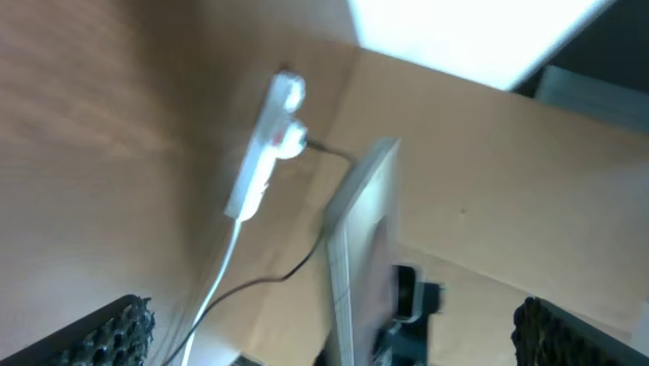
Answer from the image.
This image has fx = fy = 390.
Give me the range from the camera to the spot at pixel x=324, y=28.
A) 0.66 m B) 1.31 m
A

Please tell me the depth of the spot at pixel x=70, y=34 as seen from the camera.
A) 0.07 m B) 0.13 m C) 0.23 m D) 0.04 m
C

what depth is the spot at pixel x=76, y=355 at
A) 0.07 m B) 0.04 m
A

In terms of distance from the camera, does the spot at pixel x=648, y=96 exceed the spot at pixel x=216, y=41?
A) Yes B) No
A

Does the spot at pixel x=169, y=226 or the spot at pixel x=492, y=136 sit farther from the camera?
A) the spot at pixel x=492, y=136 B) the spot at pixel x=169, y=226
A

